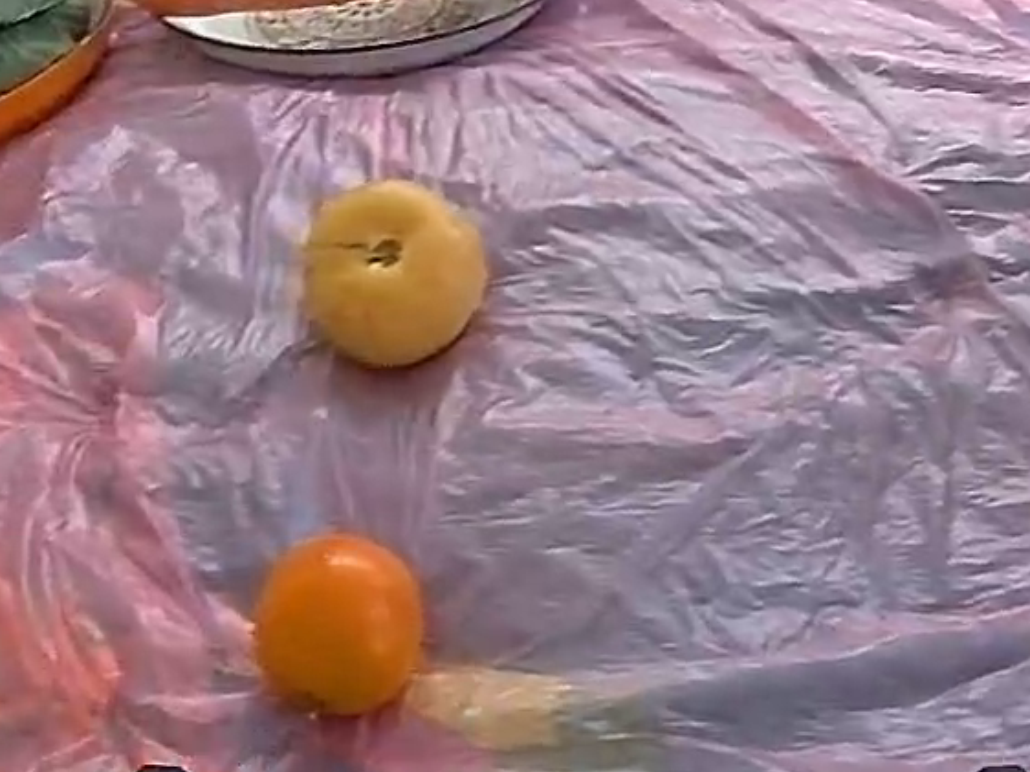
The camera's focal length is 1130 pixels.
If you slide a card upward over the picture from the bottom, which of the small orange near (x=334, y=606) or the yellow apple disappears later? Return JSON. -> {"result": "the yellow apple"}
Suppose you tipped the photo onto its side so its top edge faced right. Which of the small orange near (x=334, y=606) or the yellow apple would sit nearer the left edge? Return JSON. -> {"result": "the small orange"}
